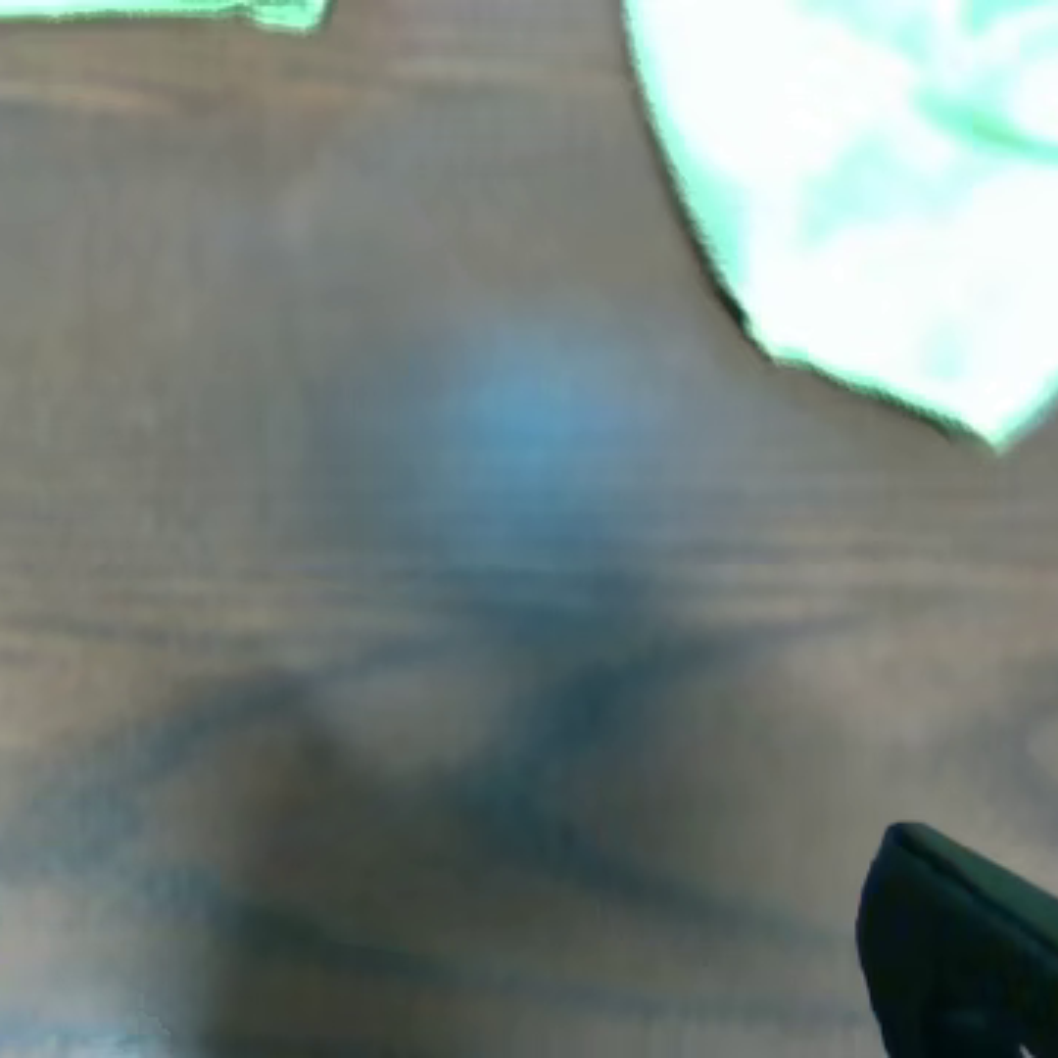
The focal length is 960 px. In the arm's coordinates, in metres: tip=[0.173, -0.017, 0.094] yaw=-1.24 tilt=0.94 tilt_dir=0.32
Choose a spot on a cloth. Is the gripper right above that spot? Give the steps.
Cloth: pixel (968, 166)
Going straight down, the gripper lands at: (397, 949)
Gap right in the image ~ 0.170 m
Gap up in the image ~ 0.222 m
Image right, in the arm's axes = (cos(yaw), sin(yaw)) = (cos(-1.24), sin(-1.24)) = (0.325, -0.946)
Image up, in the arm's axes = (-sin(yaw), cos(yaw)) = (0.946, 0.325)
Move = gap right * image right + gap up * image up = 0.170 * (0.325, -0.946) + 0.222 * (0.946, 0.325) = (0.265, -0.089) m
New position = tip + move = (0.173, -0.017) + (0.265, -0.089) = (0.438, -0.106) m
Distance to move = sqrt(0.265**2 + (-0.089)**2) = 0.280 m
Lined up (within 0.02 m)? 0.280 >= 0.02, so no
